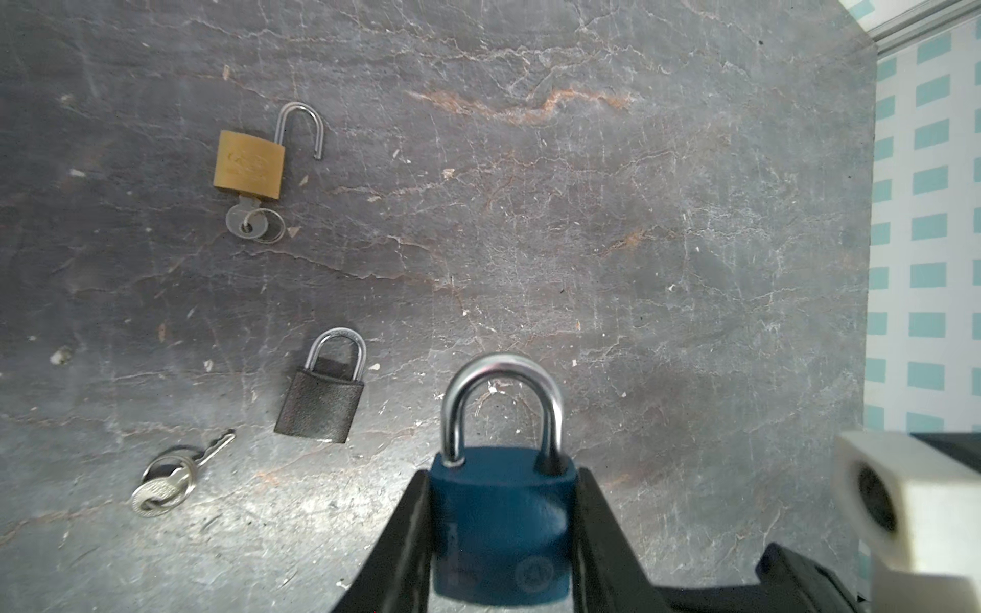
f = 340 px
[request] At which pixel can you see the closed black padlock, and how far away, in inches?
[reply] (320,404), 6 in
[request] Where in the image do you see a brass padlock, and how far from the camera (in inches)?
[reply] (249,165), 6 in
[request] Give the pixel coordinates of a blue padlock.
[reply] (501,520)
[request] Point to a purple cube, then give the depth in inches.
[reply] No purple cube in view, so I can't say.
